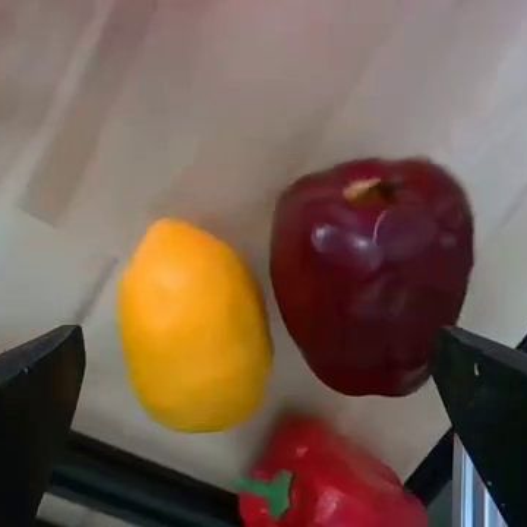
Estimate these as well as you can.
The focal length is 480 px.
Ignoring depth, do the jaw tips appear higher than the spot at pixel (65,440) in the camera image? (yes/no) Yes
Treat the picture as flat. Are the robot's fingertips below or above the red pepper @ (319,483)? Above
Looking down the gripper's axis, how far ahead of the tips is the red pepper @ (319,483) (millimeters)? 46 mm
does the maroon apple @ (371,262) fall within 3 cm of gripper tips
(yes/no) No
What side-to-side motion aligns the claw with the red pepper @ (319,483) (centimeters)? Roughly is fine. 3 cm right
